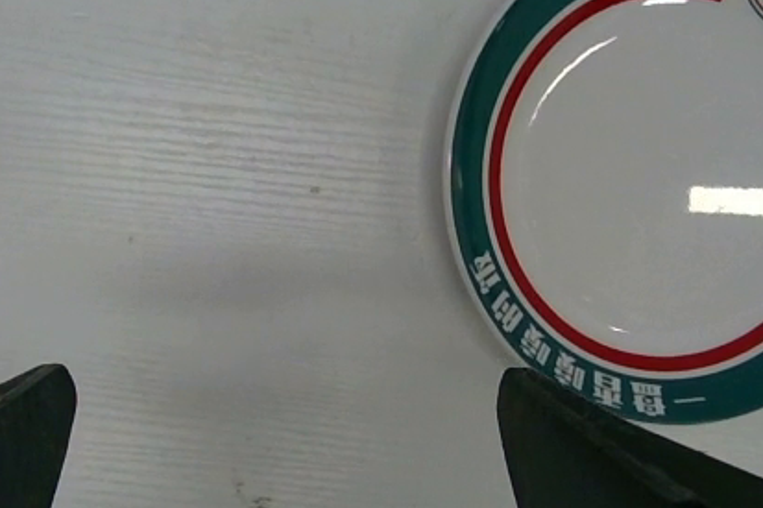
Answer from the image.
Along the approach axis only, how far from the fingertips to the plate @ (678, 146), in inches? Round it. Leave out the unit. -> 6
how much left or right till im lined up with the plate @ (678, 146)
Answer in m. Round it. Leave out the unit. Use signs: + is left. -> -0.16
